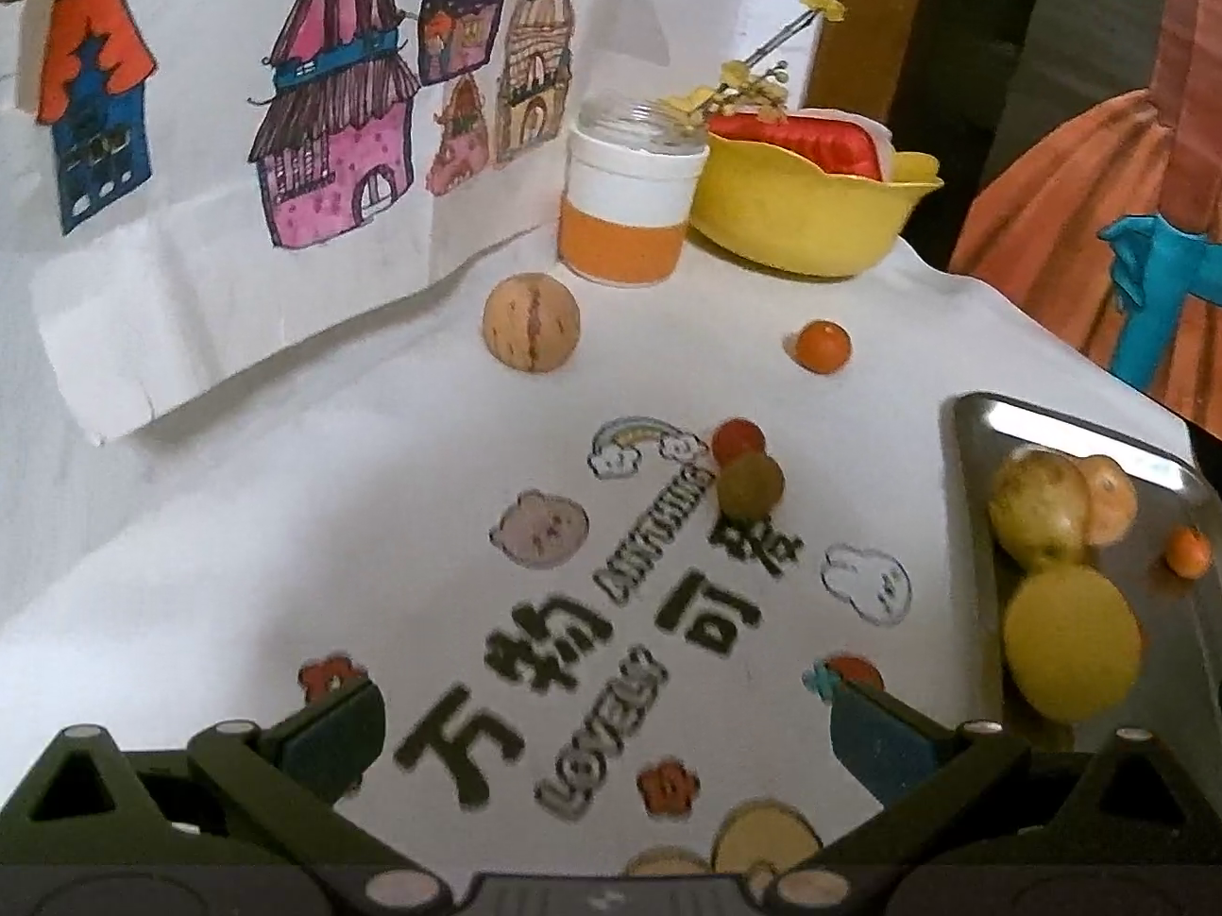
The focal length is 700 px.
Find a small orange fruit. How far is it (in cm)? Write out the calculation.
Position in the image: (823, 347)
Endpoints: (801, 327), (842, 368)
Apparent size = sqrt((842 - 801)**2 + (368 - 327)**2) = 58 px
Physical size ~ 3.2 cm
Distance from the camera = focal length * physical size / apparent size = 700 * 3.2 / 58 = 38.6 cm
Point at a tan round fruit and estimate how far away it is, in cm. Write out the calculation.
Position in the image: (530, 324)
Endpoints: (530, 273), (530, 373)
Apparent size = 373 - 273 = 100 px
Physical size ~ 4.9 cm
Distance from the camera = focal length * physical size / apparent size = 700 * 4.9 / 100 = 34.3 cm
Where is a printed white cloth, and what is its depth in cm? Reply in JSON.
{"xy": [245, 579], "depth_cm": 22.2}
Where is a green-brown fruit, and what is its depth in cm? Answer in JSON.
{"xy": [750, 484], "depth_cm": 27.2}
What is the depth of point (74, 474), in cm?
19.9
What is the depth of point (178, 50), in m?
0.15
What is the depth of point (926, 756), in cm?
9.7
